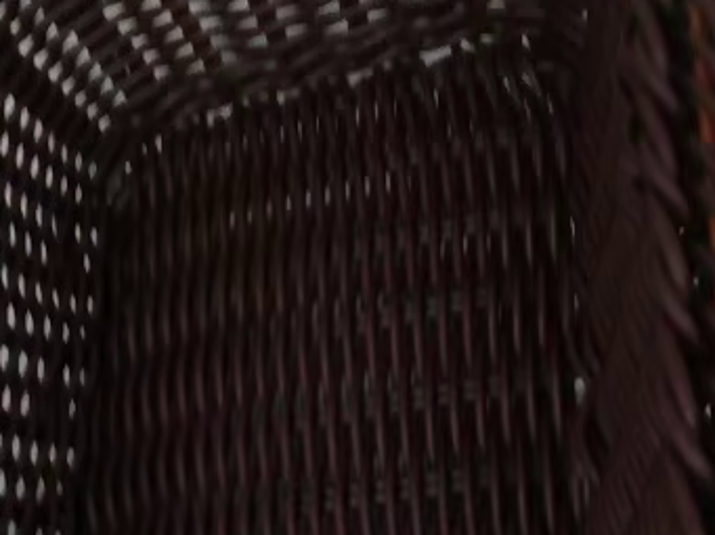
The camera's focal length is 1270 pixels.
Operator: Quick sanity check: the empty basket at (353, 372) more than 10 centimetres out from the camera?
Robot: Yes.
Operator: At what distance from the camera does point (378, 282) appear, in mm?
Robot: Roughly 342 millimetres.
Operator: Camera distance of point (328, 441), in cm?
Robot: Roughly 32 centimetres.
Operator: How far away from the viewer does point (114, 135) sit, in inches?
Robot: Roughly 15 inches.
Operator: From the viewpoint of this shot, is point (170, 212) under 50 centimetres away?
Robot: Yes.
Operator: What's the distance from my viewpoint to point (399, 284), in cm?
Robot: Roughly 34 centimetres.
